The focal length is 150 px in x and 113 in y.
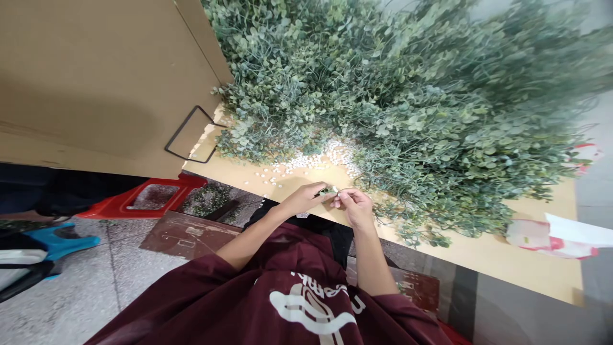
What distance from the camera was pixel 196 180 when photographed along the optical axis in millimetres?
1027

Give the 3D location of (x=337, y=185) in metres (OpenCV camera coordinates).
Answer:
(0.101, 0.045, 0.408)

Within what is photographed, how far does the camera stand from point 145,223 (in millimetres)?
1055

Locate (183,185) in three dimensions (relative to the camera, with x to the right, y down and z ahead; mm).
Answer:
(-731, 107, 954)

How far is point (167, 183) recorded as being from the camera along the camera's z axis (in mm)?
881

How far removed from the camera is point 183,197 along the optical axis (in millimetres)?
992

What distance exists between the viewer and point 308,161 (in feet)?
1.356

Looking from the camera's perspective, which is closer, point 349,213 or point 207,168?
point 349,213

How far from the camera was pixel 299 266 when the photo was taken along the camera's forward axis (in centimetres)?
37.2

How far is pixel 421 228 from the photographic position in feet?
1.333

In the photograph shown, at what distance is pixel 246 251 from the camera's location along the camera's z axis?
0.321 m

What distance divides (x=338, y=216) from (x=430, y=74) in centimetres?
43.1

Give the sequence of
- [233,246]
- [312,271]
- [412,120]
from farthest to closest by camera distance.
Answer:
[312,271], [233,246], [412,120]

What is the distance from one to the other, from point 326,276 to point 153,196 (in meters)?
1.346

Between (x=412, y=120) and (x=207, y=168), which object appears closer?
(x=412, y=120)

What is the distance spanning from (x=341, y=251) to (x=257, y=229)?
298mm

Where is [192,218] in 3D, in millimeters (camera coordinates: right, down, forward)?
(-400, 227, 565)

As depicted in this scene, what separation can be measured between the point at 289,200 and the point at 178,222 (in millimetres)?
503

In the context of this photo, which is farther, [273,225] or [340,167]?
[340,167]

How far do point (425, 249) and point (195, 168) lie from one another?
2.141ft

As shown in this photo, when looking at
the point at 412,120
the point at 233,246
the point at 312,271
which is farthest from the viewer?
the point at 312,271

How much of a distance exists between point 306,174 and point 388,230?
285mm

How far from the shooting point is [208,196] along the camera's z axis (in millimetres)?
1081
